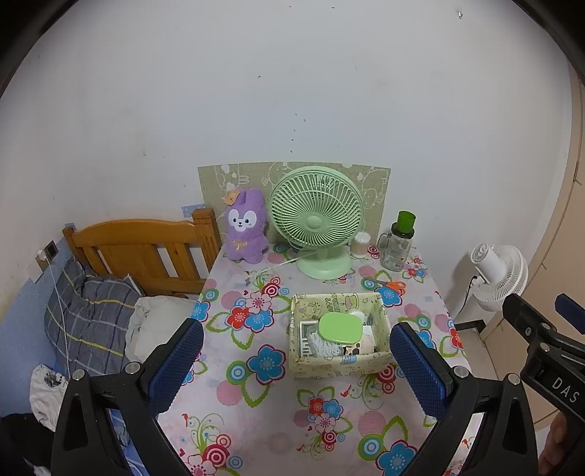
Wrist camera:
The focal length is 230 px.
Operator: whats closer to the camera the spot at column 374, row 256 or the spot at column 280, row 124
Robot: the spot at column 280, row 124
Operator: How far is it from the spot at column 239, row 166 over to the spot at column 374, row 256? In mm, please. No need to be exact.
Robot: 518 millimetres
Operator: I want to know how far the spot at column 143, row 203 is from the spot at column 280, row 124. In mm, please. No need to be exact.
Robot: 573 millimetres
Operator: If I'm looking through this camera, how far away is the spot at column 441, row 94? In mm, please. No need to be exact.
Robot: 430 millimetres
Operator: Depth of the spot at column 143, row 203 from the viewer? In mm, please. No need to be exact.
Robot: 685 millimetres
